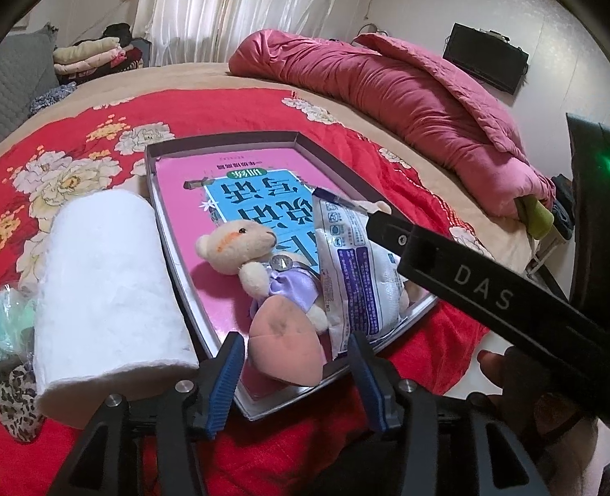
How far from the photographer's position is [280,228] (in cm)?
23.1

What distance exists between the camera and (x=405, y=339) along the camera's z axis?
17.4 cm

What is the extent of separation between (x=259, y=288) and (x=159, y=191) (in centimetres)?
17.1

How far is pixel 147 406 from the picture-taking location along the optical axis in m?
0.059

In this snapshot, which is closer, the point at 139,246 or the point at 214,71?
the point at 139,246

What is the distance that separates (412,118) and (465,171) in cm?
21.9

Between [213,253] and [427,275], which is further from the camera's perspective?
[213,253]

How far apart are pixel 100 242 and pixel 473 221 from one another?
0.521 metres

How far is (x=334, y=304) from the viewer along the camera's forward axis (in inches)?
6.05

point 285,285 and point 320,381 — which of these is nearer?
point 320,381

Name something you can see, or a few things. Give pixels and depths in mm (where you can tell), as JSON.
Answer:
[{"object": "white snack packet", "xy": [354, 264], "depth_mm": 154}, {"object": "leopard-print scrunchie", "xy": [14, 399]}, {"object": "shallow grey tray", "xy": [223, 140], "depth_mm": 304}, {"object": "white paper roll", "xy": [104, 281], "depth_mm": 81}, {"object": "pink book", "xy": [178, 178], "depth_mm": 249}, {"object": "lilac dress", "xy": [294, 287], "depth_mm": 152}]

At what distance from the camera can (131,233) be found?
0.368 ft

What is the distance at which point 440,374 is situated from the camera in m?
0.178

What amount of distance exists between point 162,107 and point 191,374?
22.36 inches

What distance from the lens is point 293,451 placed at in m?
0.111

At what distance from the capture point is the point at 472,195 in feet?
1.640

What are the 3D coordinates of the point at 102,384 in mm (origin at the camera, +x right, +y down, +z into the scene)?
(-72, 46, 56)

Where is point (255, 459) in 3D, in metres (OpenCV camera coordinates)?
(-0.027, 0.118, 0.102)
